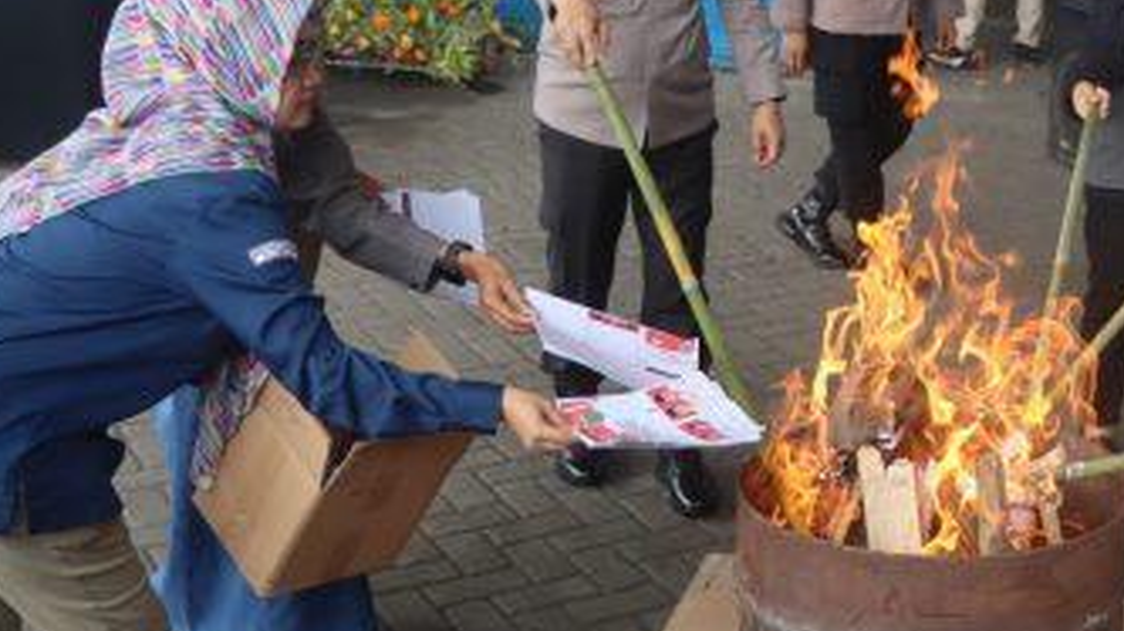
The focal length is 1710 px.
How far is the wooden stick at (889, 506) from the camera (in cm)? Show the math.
Opposite edges: (877, 447), (884, 553)
True size ~ 18.9 cm
Size in the image = sqrt((884 - 877)**2 + (553 - 447)**2) = 106 px
Depth = focal length * true size / size in the image = 1710 * 18.9 / 106 = 304.9 cm
